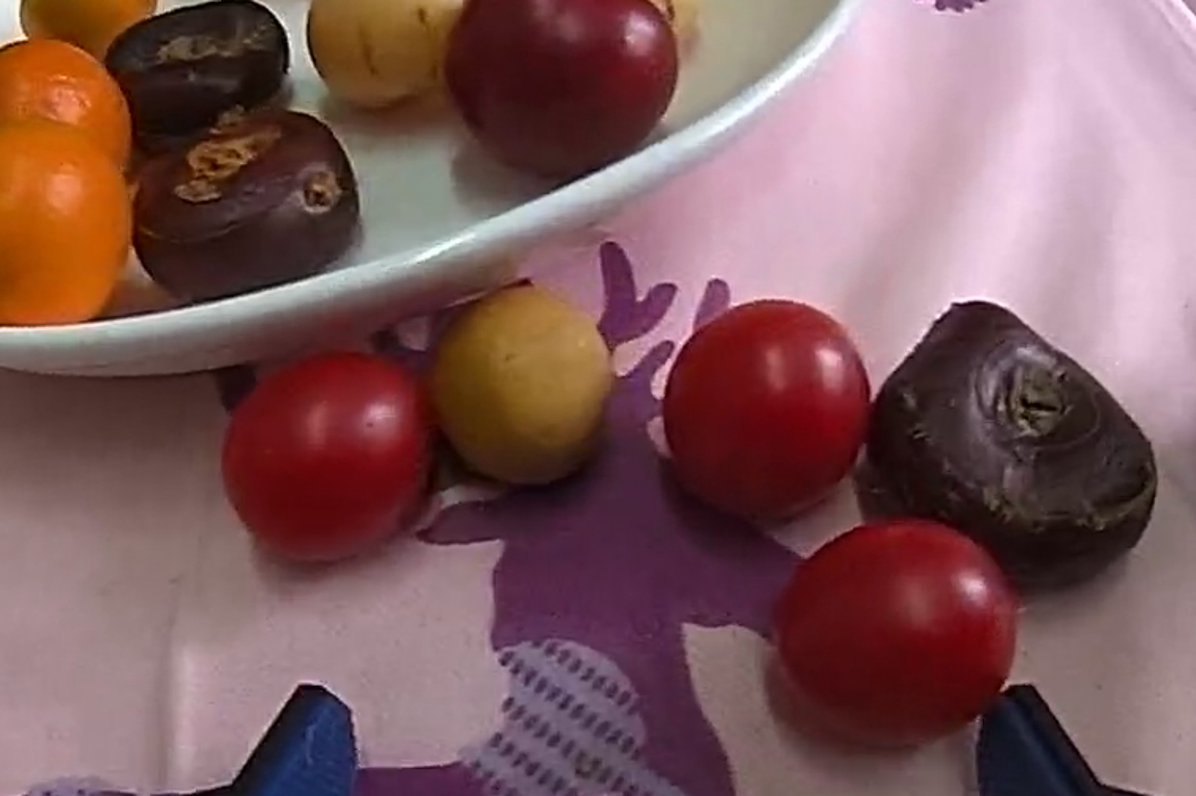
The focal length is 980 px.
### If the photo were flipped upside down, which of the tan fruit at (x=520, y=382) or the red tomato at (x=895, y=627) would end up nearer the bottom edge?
The tan fruit

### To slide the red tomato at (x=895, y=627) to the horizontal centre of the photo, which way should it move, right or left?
Left

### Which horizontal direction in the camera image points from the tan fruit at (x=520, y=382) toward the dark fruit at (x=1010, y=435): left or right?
Right

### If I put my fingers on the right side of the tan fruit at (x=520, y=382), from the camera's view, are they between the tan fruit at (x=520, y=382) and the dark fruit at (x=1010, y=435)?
Yes

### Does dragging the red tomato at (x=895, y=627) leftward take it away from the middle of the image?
No

